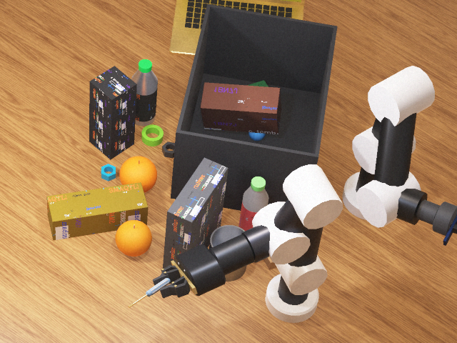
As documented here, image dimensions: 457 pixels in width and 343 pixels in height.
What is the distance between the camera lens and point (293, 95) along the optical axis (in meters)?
3.043

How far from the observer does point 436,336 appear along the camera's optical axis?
8.665 ft

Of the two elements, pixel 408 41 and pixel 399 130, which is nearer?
pixel 399 130

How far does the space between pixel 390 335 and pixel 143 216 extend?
0.577 meters

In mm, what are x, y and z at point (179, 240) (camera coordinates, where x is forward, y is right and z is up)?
(2581, -99, -139)

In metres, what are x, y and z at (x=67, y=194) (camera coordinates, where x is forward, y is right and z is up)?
(2.711, -0.342, -0.049)

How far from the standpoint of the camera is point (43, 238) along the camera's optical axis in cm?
271.5

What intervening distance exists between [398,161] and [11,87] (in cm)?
96.0

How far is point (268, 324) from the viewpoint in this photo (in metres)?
2.625

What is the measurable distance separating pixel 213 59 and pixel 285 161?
1.516ft

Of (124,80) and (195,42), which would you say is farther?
(195,42)

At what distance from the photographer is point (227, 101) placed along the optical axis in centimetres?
284.1

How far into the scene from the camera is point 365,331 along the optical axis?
2.634 metres

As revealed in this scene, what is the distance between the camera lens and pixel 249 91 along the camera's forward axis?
9.346 ft

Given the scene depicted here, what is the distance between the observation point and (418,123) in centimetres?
302.4

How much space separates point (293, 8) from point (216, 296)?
2.943 ft

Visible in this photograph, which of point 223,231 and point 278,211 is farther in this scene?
point 223,231

